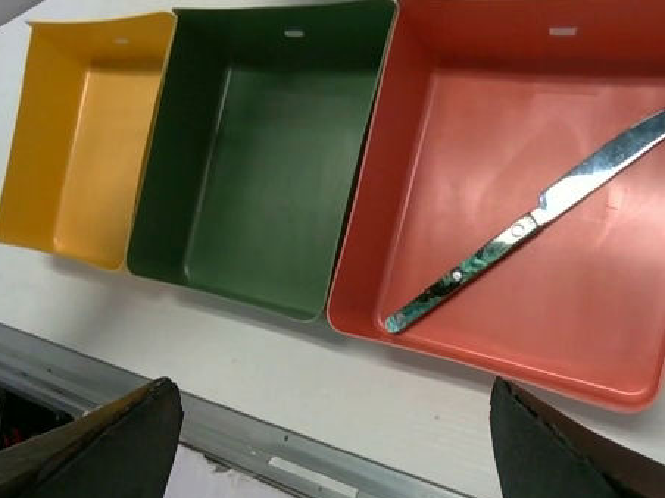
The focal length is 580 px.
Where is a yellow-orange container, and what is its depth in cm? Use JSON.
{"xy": [91, 81], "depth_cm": 55.4}
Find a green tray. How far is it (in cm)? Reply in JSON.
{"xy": [268, 88], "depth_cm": 45.2}
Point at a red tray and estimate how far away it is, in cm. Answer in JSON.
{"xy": [500, 90], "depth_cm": 36.3}
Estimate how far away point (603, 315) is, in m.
0.325
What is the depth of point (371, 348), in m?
0.395
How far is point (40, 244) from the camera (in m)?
0.553
